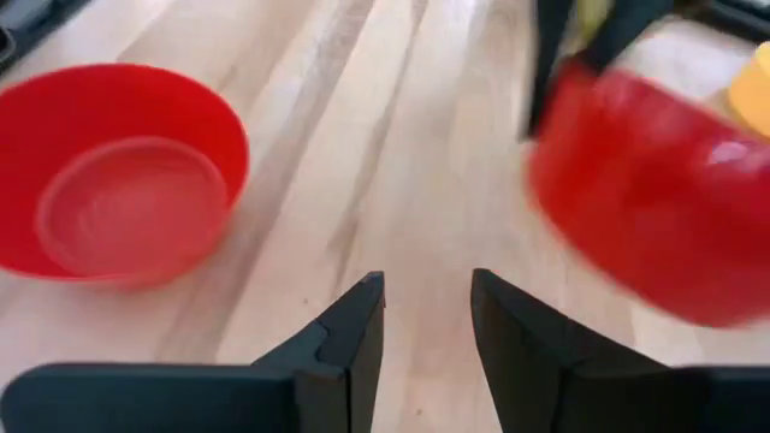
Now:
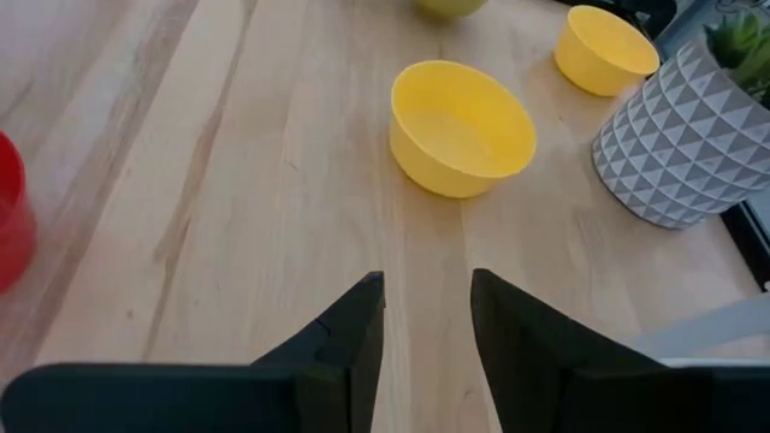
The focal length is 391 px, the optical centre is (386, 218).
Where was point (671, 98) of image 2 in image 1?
out of view
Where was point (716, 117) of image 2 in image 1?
out of view
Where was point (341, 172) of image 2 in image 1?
[502, 190]
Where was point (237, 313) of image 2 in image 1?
[402, 318]
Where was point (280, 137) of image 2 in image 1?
[445, 146]
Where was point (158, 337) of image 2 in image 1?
hidden
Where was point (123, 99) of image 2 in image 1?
[307, 89]
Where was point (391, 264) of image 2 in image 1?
[551, 295]
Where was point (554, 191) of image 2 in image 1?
hidden
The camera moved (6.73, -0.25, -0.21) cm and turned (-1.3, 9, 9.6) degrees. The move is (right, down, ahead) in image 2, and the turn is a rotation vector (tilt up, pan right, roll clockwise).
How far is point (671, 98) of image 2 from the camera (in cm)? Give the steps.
Same point in image 1: out of view, so can't triangulate
Estimated depth: about 30.4 cm
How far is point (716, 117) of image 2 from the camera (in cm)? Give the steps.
Same point in image 1: out of view, so can't triangulate
Estimated depth: about 28.0 cm
